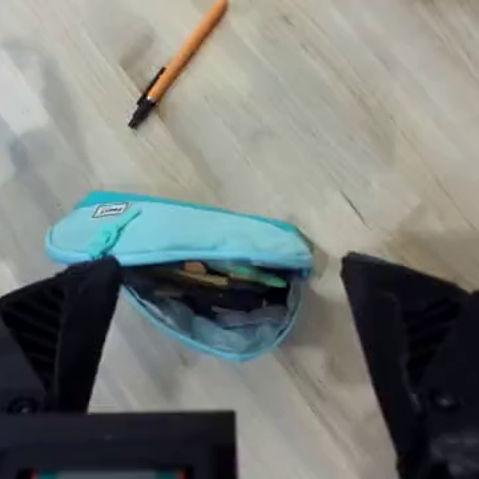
the bag at (224, 308) tip-to-tip length: 22.5 cm
true distance the orange pen at (152, 95) to the bag at (224, 308): 21.1 cm
grip width for the bag at (224, 308): 10.9 cm
